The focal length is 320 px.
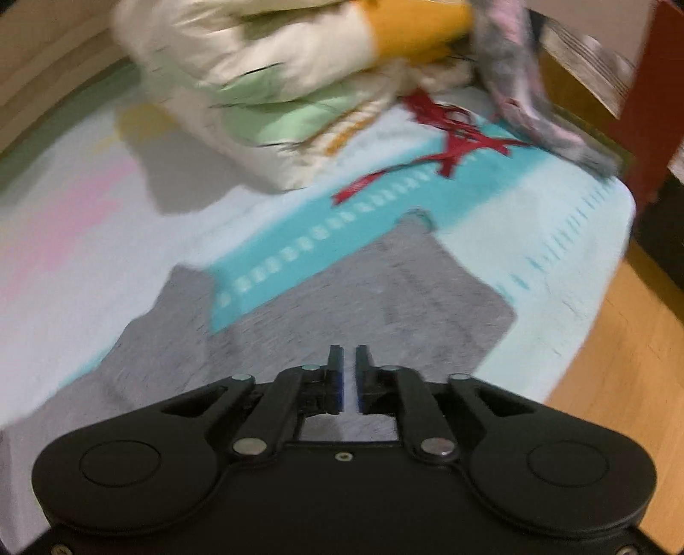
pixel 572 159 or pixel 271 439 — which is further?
pixel 572 159

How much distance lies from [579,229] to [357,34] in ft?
1.11

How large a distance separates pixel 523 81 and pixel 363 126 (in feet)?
0.78

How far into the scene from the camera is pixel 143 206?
0.35 meters

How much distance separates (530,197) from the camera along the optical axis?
329mm

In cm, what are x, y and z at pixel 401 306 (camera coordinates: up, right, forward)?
(-1.8, 4.6, 26.7)

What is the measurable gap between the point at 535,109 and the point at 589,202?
6.03 inches

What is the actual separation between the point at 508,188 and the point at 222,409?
37.3cm

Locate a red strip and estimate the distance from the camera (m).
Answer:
(452, 144), 0.362 m

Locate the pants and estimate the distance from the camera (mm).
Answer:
(419, 290), 272 mm

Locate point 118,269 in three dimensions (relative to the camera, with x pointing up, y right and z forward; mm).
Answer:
(18, -264, 303)

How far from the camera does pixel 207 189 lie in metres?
0.34

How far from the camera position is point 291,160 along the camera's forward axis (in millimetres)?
298

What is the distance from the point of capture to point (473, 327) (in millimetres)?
256

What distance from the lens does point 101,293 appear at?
0.29 metres

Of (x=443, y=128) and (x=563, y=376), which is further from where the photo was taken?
(x=443, y=128)

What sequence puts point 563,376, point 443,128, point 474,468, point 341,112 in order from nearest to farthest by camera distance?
point 474,468, point 563,376, point 341,112, point 443,128

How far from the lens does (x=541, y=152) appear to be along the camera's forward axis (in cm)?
37.2

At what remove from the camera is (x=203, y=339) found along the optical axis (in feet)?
0.85

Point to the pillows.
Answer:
(278, 86)
